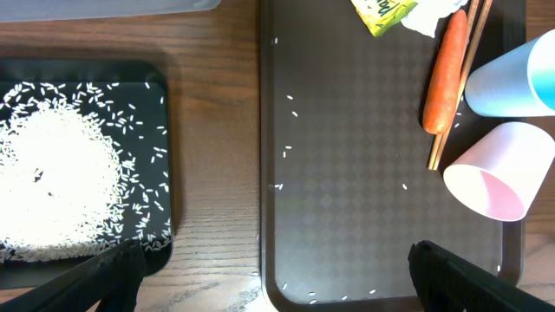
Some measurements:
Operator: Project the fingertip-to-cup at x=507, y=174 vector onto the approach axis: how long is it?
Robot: 147 mm
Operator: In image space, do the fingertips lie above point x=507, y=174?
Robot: no
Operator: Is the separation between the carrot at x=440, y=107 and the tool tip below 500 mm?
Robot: yes
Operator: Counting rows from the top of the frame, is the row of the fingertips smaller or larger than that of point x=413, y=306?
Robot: smaller
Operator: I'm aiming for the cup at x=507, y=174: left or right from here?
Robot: right
